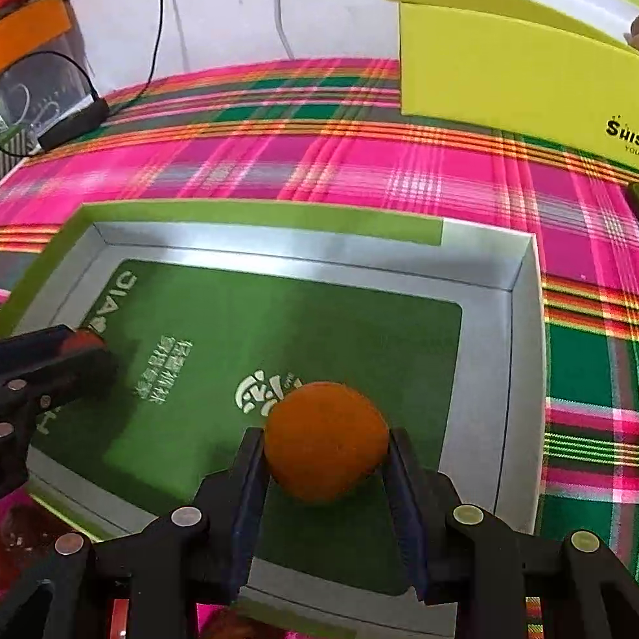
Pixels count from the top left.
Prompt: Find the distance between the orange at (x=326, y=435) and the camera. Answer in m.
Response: 0.101 meters

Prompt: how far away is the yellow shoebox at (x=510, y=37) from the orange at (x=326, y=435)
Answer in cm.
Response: 27.7 centimeters

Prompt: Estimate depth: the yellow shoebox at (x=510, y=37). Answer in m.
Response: 0.190 meters

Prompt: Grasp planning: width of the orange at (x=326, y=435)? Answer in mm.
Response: 34 millimeters

